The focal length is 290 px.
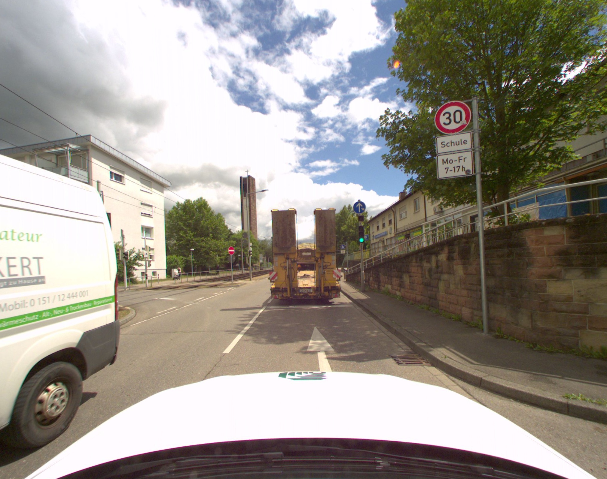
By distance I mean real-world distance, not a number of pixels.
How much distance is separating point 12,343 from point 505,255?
621 cm

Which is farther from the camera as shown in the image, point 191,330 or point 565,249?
point 191,330

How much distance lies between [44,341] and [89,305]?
598mm

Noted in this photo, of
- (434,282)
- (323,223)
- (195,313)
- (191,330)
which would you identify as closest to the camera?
(191,330)

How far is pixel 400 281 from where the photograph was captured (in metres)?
9.95

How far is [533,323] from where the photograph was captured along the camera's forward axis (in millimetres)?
4333

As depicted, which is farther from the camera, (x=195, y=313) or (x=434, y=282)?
(x=195, y=313)

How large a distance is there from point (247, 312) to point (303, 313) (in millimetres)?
1854

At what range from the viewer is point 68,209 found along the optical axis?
9.43 feet

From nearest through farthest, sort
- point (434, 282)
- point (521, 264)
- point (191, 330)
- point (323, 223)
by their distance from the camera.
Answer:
point (521, 264) → point (191, 330) → point (434, 282) → point (323, 223)

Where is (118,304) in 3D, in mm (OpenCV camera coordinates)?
(-2259, 792, 3476)

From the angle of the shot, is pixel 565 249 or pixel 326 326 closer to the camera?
pixel 565 249

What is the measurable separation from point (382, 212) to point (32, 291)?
39594 mm

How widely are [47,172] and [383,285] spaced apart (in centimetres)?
1121

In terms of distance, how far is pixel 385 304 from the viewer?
9120mm

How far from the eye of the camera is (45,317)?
241 cm

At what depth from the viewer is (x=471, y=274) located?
5852mm

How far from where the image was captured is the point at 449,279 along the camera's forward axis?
6681 millimetres

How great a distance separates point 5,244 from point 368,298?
9956 millimetres

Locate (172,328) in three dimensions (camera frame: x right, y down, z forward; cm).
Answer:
(-321, 215, 691)

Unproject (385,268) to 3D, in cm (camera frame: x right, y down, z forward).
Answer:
(328, 116, 1171)

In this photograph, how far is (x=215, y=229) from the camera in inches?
1953

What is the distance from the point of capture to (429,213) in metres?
26.2
